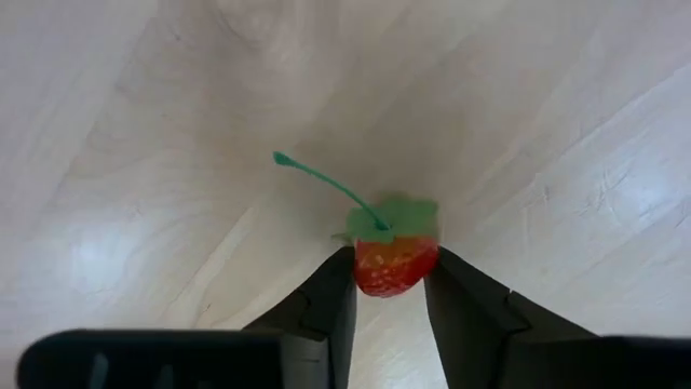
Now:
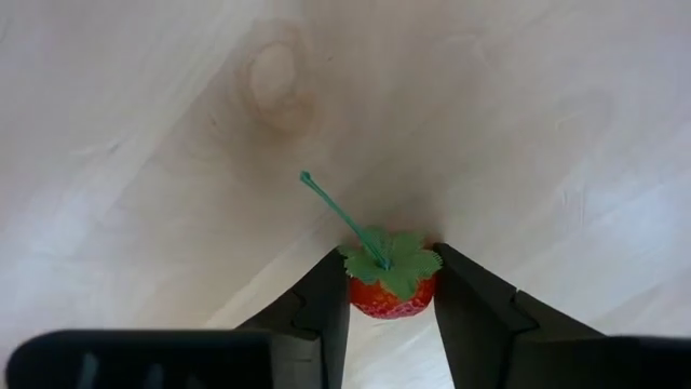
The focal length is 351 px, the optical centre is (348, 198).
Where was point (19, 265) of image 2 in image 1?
out of view
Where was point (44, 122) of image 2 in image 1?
out of view
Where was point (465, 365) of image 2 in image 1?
on the gripper
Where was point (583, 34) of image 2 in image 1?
out of view
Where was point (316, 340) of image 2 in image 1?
on the gripper
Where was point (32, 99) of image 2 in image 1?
out of view
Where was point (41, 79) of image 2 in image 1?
out of view
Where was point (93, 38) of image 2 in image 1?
out of view
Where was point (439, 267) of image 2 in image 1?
on the gripper
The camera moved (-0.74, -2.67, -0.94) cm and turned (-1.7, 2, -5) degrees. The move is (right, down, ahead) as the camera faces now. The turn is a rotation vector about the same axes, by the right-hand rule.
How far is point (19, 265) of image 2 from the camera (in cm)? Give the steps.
Match in image 1: out of view, so can't triangulate
Depth by eye ~ 9.9 cm
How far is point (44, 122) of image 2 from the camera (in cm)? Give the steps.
Match in image 1: out of view, so can't triangulate
Depth by eye ~ 8.2 cm
